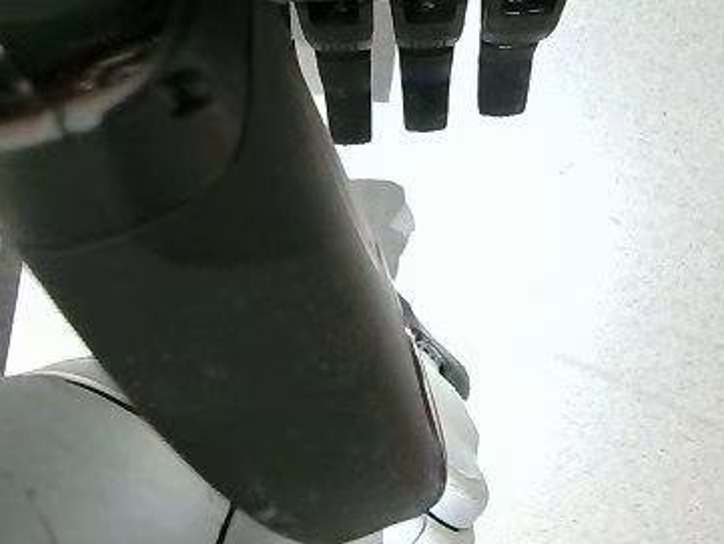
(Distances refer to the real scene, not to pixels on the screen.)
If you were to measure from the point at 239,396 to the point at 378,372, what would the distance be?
0.017 m

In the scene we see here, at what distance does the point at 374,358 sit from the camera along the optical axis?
0.246ft

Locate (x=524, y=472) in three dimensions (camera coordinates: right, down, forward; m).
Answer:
(0.170, 0.208, 0.638)

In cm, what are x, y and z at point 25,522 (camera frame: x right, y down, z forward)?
(-4.7, 3.5, 8.9)

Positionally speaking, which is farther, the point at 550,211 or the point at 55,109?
the point at 550,211

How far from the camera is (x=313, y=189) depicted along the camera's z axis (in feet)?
0.197

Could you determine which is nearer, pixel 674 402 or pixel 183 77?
pixel 183 77

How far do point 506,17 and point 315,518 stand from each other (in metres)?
0.105

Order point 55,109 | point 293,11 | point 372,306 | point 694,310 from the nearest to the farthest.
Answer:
point 55,109, point 372,306, point 293,11, point 694,310

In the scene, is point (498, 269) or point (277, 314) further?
point (498, 269)

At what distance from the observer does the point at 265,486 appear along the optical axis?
0.081 meters

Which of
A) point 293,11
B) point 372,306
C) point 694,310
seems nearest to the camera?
point 372,306

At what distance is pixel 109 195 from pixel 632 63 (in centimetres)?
68.6

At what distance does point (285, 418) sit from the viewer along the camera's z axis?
0.241 feet

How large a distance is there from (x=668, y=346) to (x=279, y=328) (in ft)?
2.131

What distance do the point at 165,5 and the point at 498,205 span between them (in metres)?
0.616

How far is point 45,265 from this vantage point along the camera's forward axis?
56 mm

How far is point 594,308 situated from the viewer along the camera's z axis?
628 mm

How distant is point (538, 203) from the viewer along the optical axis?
0.634 m

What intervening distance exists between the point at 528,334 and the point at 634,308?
0.370 feet

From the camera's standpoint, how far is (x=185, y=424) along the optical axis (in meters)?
0.071

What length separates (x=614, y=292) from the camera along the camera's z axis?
2.056 feet

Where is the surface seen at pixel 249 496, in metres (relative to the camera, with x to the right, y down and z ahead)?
(-0.015, 0.030, 0.082)
